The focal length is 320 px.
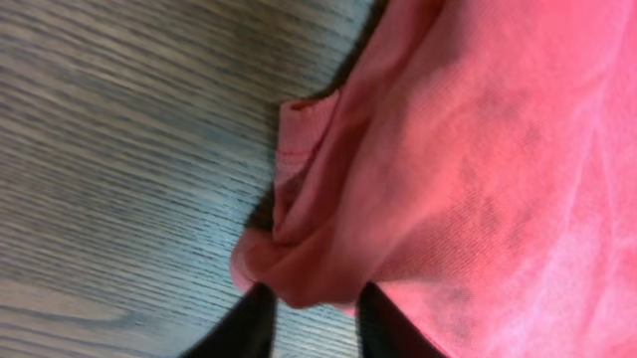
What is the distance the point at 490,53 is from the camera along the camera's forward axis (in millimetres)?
91

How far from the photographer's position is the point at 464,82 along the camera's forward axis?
9.2cm

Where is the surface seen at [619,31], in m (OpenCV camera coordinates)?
(0.089, -0.044, 0.095)

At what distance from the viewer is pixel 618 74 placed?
0.329ft

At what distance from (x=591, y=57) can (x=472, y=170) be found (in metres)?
0.049

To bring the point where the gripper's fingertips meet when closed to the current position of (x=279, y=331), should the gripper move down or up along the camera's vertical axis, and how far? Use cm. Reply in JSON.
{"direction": "down", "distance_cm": 3.1}

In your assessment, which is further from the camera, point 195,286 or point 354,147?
point 195,286

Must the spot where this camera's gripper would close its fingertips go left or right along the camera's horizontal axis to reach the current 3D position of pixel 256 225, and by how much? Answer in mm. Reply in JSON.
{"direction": "left", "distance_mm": 23}

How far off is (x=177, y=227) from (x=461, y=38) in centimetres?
11.2

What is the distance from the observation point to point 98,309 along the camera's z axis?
132 millimetres

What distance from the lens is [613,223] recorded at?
0.390 feet

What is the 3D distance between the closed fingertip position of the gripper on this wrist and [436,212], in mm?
45

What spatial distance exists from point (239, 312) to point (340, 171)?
0.178 ft

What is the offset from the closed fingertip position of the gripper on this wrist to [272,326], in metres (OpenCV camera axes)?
(-0.012, 0.007, -0.007)

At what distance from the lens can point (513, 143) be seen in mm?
100

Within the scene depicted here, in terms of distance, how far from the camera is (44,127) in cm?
10.5

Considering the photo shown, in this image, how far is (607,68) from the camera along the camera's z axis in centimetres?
9.8

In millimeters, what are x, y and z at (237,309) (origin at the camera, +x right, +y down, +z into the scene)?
(-18, 29, 71)

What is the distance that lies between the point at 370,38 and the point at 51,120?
0.106 metres

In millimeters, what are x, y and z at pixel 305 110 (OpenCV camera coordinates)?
(-5, -22, 102)

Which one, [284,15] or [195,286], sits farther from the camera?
[195,286]

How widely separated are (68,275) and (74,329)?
28 mm

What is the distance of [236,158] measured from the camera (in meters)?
0.110

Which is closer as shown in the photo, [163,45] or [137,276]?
[163,45]

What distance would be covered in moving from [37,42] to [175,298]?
100 mm
